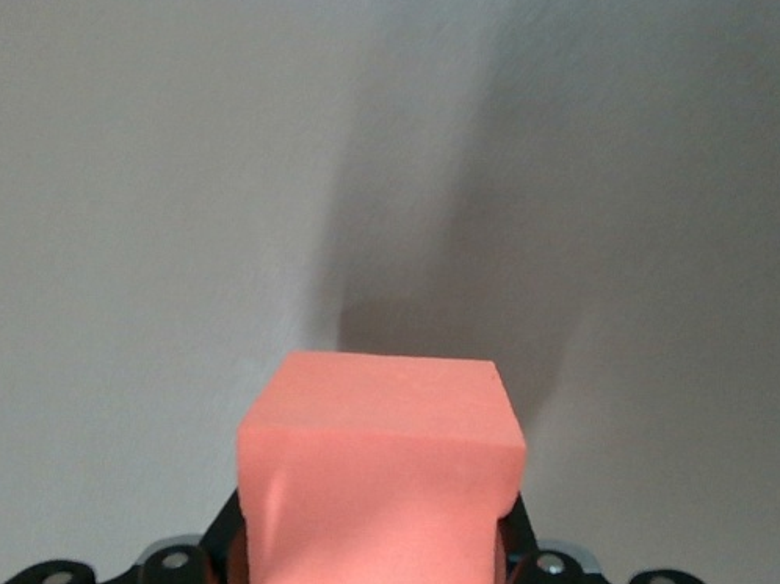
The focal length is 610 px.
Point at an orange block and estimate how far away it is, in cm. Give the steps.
Pixel: (382, 462)
Edges: (242, 508), (505, 512)
Size in pixels = sqrt((505 - 242)^2 + (512 - 508)^2) = 263 px
Physical size: about 5.7 cm
Depth = focal length * physical size / size in pixels = 610 * 5.7 / 263 = 13.2 cm
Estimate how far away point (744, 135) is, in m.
0.202
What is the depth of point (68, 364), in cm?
22.9
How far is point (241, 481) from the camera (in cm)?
12.8
